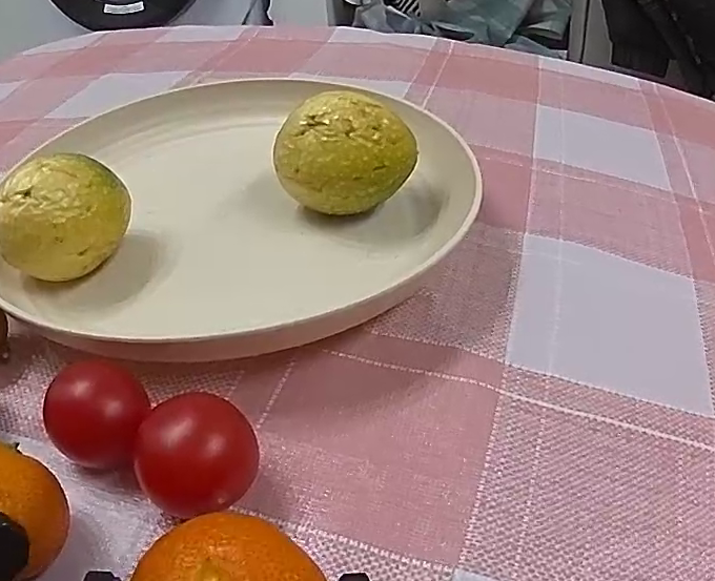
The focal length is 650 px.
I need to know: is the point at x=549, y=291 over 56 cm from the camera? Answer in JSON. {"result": false}
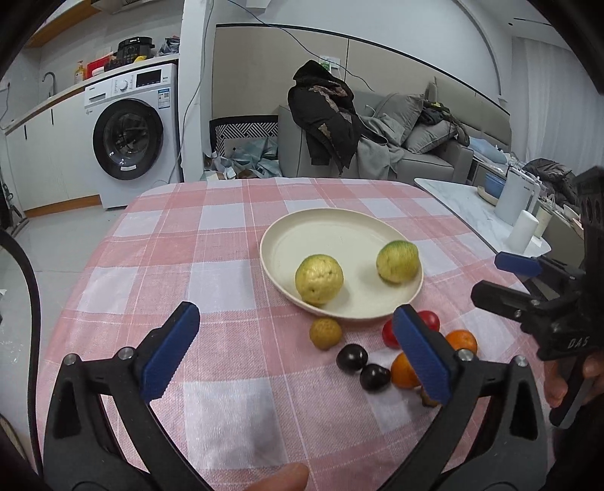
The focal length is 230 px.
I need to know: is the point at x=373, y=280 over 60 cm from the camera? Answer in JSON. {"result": false}
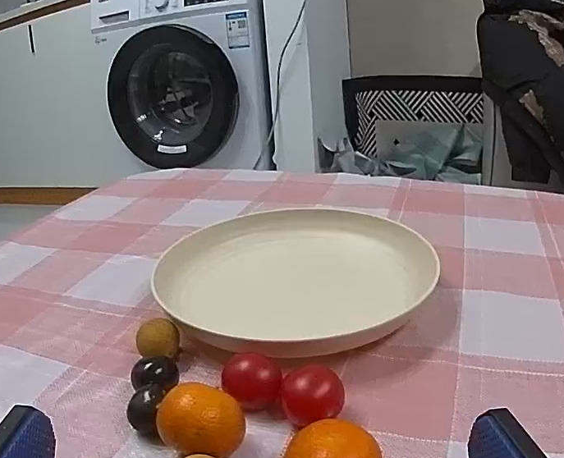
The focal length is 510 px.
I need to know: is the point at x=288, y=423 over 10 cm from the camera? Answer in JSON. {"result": true}
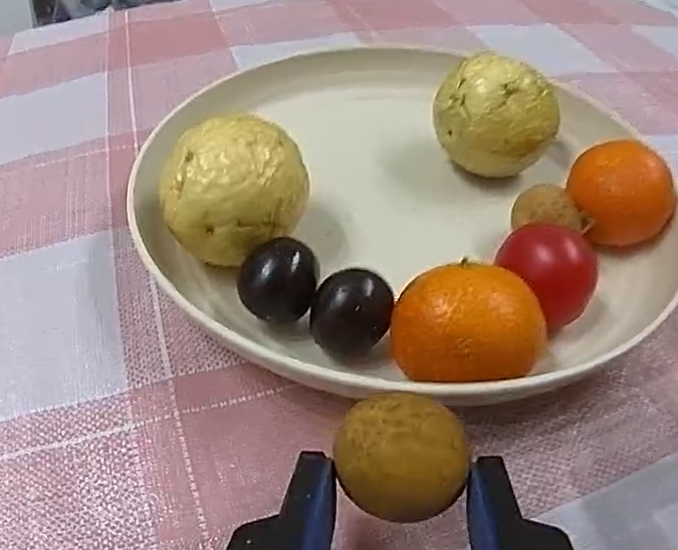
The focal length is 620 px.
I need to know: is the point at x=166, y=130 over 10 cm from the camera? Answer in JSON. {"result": true}
